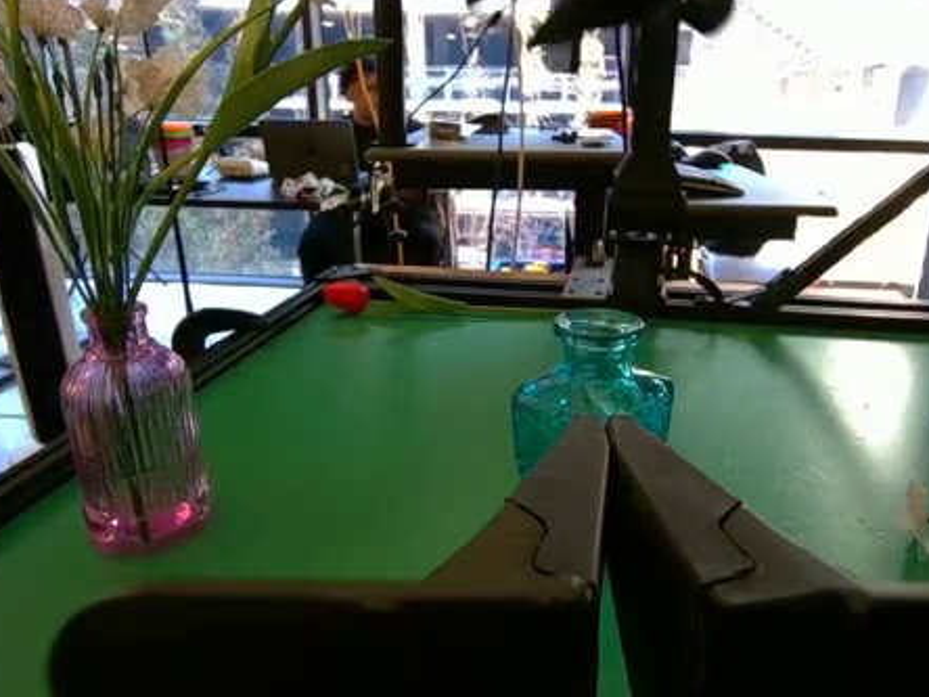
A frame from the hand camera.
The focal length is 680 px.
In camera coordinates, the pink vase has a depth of 14 in.
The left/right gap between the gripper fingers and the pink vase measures 9 in to the left.
